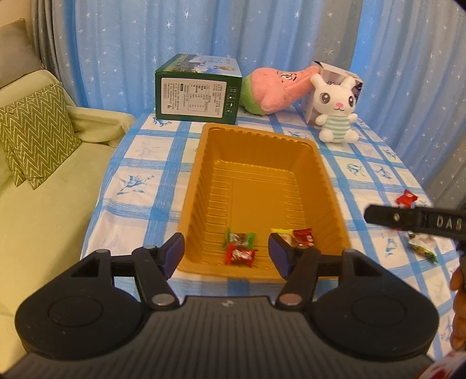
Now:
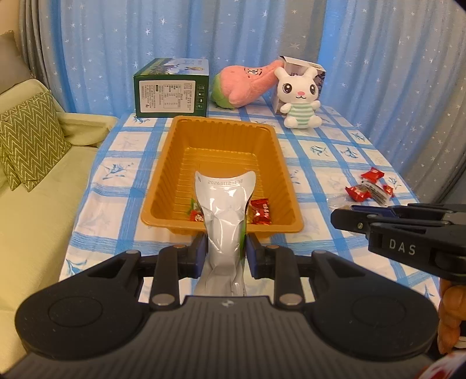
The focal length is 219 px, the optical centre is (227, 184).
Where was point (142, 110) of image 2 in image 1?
[163, 111]
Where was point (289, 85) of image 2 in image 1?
[327, 95]
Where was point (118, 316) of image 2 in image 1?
on the gripper
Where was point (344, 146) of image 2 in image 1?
[378, 164]
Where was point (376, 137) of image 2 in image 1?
[401, 153]
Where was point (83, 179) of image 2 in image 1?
[92, 179]
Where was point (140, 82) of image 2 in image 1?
[163, 79]
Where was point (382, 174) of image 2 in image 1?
[415, 198]
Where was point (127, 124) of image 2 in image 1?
[145, 126]
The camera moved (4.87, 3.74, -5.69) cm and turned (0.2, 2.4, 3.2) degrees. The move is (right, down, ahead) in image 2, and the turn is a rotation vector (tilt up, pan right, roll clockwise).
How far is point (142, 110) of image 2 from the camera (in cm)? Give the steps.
Same point in image 1: (163, 111)
Lens distortion: too large to triangulate
Depth by eye ≈ 54.8 cm
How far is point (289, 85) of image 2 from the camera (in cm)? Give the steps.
Same point in image 1: (327, 95)
Lens distortion: too large to triangulate
Depth by eye ≈ 54.8 cm
